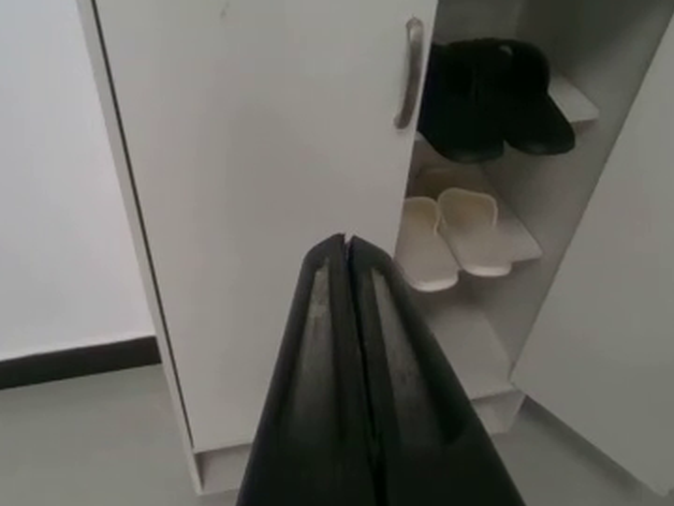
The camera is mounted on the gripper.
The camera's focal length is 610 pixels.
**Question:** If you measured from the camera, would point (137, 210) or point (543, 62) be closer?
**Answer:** Point (137, 210).

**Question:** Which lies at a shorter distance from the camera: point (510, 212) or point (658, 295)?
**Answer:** Point (658, 295).

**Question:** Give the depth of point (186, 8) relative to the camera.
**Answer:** Around 16 in.

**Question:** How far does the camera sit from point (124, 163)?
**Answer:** Around 18 in.

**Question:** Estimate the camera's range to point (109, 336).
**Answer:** Around 39 in.

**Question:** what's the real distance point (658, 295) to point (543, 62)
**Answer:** Around 11 in.

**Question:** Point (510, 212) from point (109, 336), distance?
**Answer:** Around 25 in.

